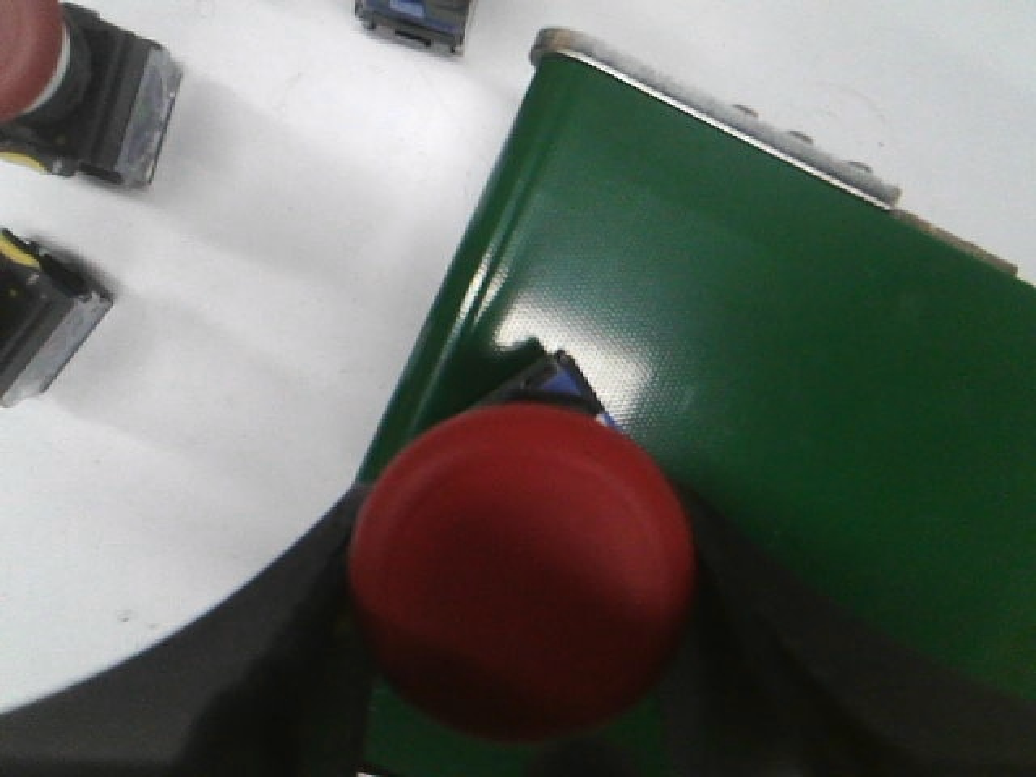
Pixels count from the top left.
- true width of the red button: 4.1 cm
- the green belt camera distance: 16.8 cm
- the red button observed depth: 9.4 cm
